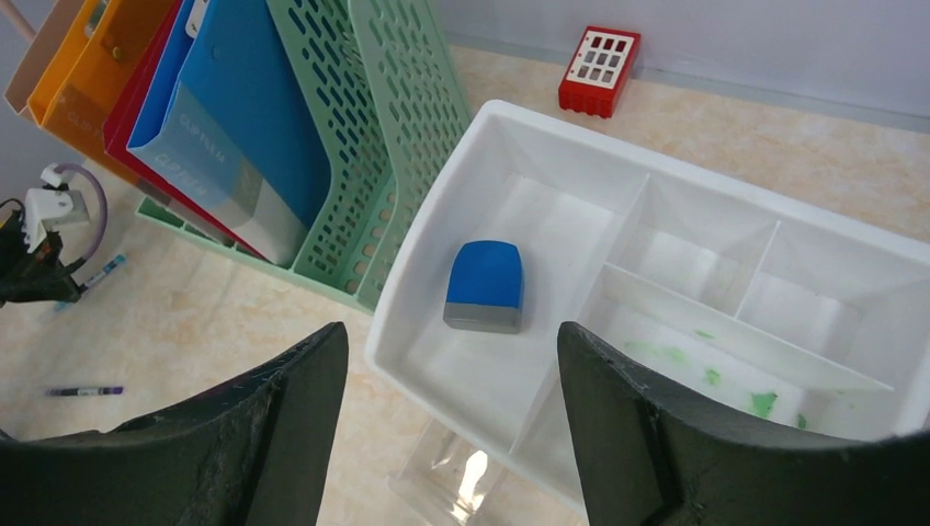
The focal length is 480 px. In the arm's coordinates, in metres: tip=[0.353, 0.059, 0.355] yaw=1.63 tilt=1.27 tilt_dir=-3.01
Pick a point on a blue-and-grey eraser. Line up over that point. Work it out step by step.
Blue-and-grey eraser: at (486, 279)
Where the gripper would land: (508, 392)
Offset right in the image ≈ -0.008 m
Offset up in the image ≈ 0.062 m
Image right, in the arm's axes = (cos(yaw), sin(yaw)) = (cos(1.63), sin(1.63)) = (-0.059, 0.998)
Image up, in the arm's axes = (-sin(yaw), cos(yaw)) = (-0.998, -0.059)
Move = offset right × image right + offset up × image up = -0.008 × (-0.059, 0.998) + 0.062 × (-0.998, -0.059) = (-0.061, -0.012) m
Target = tip + move = (0.353, 0.059) + (-0.061, -0.012) = (0.292, 0.047) m
Length of the move = √((-0.061)² + (-0.012)²) = 0.062 m
Lined up to begin with (within 0.02 m)? 0.062 ≥ 0.02, so no
